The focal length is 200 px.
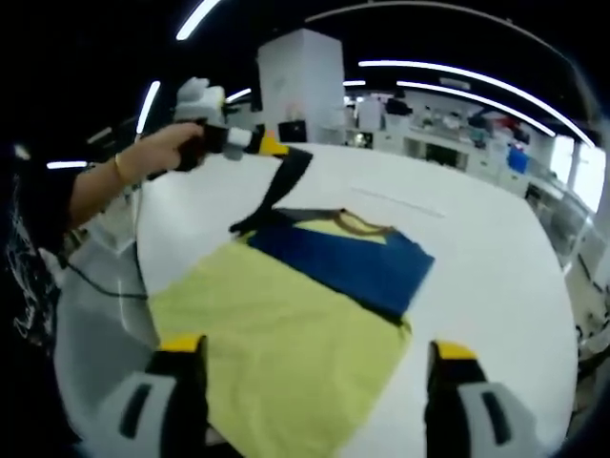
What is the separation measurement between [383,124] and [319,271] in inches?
100.60

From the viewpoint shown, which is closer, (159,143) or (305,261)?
(159,143)

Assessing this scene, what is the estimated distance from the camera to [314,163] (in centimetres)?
84.0

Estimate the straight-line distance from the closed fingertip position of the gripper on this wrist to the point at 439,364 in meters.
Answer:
0.076

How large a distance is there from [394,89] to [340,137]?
3624 millimetres

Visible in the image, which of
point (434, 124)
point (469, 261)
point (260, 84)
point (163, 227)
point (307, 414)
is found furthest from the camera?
point (434, 124)

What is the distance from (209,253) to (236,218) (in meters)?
0.140

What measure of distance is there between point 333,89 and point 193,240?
129.24 inches

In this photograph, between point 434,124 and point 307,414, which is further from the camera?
point 434,124

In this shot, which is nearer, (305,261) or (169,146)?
(169,146)

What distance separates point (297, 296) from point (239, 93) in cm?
610.0

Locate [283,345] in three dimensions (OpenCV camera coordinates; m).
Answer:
(-0.036, 0.117, 0.216)

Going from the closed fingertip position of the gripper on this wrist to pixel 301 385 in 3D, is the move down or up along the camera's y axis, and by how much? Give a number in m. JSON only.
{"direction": "down", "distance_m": 0.091}

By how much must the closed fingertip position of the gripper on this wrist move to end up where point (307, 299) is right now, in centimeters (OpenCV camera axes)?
(-2.0, 1.6, 14.3)

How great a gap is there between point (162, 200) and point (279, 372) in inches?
35.37

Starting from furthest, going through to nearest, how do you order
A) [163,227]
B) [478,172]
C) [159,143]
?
[478,172], [163,227], [159,143]

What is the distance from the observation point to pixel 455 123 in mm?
3831

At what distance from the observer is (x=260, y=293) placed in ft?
0.930

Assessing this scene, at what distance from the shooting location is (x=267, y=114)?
2.650 m

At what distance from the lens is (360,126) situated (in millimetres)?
2172

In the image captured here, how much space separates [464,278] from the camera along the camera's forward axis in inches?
10.65

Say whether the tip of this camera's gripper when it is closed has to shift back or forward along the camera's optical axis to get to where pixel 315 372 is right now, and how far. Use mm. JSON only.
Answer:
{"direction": "forward", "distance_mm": 59}

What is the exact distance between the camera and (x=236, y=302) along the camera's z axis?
0.271 meters

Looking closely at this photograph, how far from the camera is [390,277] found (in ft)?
0.929

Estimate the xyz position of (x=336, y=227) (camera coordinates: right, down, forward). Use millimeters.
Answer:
(47, -40, 404)

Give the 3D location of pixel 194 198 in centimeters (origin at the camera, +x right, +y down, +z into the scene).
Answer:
(-44.4, -18.1, 64.2)

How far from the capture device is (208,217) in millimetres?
503
